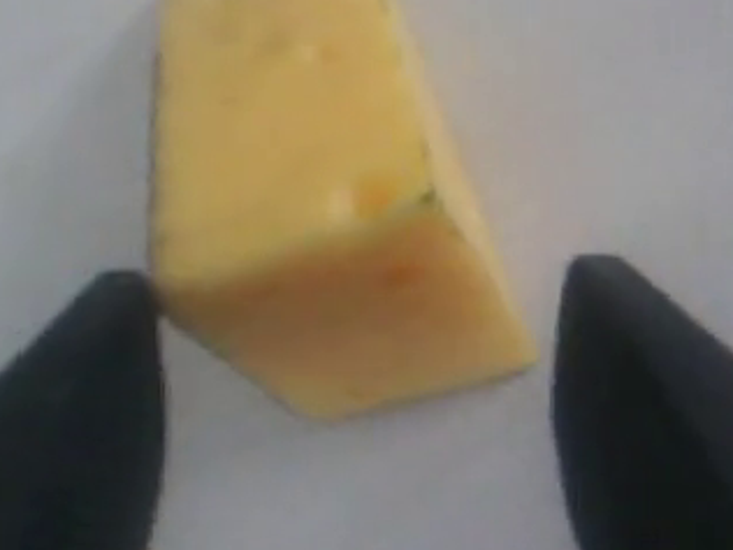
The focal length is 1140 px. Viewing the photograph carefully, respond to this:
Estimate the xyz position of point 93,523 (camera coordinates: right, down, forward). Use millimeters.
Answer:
(-25, 22, 108)

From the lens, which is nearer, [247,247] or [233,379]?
[247,247]

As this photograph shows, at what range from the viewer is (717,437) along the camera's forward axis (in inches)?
3.70

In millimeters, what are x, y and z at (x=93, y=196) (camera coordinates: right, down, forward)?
(-46, -13, 191)

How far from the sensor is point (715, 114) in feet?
0.547

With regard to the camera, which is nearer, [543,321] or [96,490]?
[96,490]

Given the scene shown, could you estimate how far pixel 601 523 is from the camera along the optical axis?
10.4 centimetres

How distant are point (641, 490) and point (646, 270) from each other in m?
0.079

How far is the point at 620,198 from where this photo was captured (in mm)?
169

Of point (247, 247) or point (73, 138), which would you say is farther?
point (73, 138)

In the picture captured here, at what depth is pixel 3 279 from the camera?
194mm

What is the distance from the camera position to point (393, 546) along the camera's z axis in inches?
6.84

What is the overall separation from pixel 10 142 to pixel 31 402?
0.111m

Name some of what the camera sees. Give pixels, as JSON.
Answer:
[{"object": "yellow sponge", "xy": [309, 210]}]

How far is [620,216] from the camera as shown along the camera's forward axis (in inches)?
6.66

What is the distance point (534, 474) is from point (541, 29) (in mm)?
67

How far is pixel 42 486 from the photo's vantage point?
0.296 ft

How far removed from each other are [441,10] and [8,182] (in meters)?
0.080
